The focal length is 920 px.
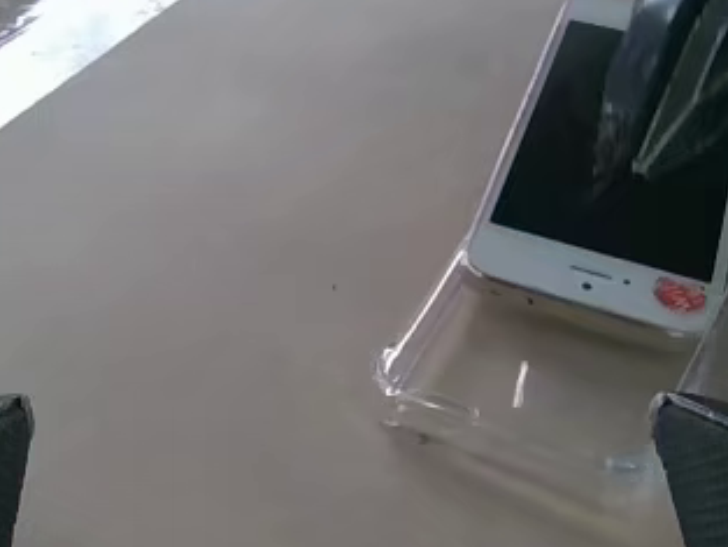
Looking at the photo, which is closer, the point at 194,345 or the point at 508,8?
the point at 194,345

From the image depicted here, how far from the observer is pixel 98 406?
0.180 m

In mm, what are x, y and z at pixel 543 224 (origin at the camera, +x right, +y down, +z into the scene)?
(39, -10, 213)

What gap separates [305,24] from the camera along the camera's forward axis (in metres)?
0.289

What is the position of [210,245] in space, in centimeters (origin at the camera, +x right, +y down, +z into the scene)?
(-3.6, -0.6, 21.6)

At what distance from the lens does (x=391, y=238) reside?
8.75 inches

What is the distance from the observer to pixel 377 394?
188 millimetres

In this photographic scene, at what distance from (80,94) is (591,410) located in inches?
6.50

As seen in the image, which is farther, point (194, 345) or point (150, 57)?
point (150, 57)

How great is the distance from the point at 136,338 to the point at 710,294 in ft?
0.398

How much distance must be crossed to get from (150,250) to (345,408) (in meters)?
0.064

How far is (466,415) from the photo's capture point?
0.185m

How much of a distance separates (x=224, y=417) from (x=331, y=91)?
0.380 feet

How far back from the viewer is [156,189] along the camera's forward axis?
0.755 ft

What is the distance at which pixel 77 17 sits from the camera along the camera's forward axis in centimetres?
29.2

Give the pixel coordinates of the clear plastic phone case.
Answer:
[538, 394]

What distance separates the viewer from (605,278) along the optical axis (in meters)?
0.204

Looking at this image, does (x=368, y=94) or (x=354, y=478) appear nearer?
(x=354, y=478)
